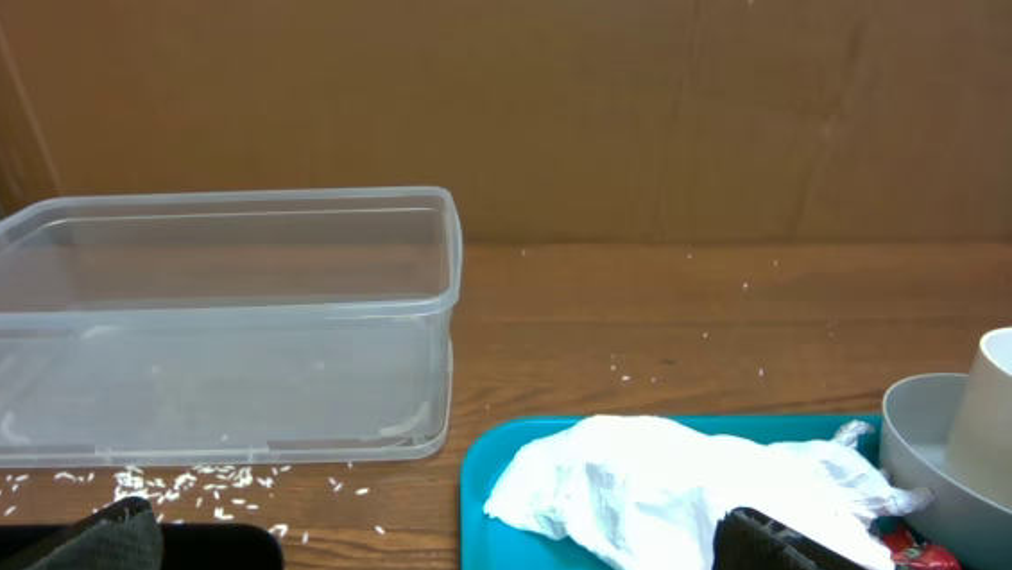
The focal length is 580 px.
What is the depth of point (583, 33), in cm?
50.7
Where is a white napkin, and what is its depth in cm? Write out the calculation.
Position in the image: (627, 484)
Edges: (489, 498), (928, 498)
Span in pixels = 928 - 489 = 439 px
Actual span ≈ 20.2 cm
Depth = focal length × actual span / span in pixels = 580 × 20.2 / 439 = 26.7 cm
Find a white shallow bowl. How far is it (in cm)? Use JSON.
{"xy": [966, 522], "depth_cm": 25.1}
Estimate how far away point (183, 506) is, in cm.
31.0
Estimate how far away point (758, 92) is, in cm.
52.5
